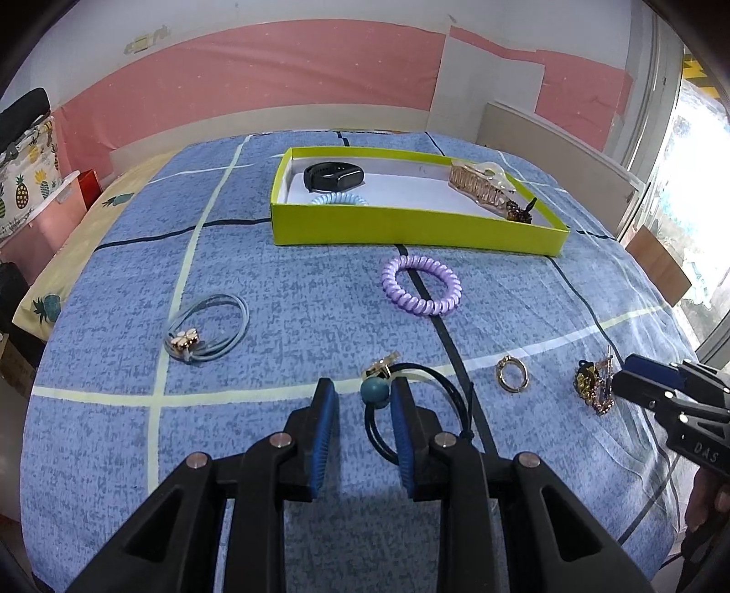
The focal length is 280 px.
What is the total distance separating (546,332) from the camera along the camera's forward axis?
0.169 meters

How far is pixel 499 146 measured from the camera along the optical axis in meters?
1.087

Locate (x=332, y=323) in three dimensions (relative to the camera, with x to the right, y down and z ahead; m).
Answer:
(-0.016, 0.006, 0.156)

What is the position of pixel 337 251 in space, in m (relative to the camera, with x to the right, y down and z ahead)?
(-0.017, -0.045, 0.198)

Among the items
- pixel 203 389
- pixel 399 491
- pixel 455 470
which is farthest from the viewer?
pixel 203 389

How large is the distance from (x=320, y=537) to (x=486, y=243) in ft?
0.763

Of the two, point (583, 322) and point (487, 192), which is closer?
point (583, 322)

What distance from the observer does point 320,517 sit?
0.297ft

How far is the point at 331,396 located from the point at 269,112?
4.610 feet

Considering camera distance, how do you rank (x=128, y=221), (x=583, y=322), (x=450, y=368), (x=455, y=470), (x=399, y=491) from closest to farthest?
(x=455, y=470) → (x=399, y=491) → (x=450, y=368) → (x=583, y=322) → (x=128, y=221)

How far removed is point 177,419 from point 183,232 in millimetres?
167

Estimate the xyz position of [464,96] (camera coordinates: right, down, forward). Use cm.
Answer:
(52.8, -111.4, 104.5)

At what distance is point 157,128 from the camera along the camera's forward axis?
88.4 centimetres

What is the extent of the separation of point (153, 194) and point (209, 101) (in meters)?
1.155

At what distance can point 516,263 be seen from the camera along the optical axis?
21.7 cm

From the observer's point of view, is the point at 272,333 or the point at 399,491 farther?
the point at 272,333

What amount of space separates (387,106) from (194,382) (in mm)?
1443

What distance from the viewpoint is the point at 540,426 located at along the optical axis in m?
0.122

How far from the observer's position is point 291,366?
13.6 cm

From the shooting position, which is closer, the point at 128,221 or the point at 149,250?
the point at 149,250

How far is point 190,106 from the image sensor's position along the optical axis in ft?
2.849

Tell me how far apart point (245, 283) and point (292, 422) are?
111 millimetres

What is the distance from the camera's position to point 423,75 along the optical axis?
96.7 cm
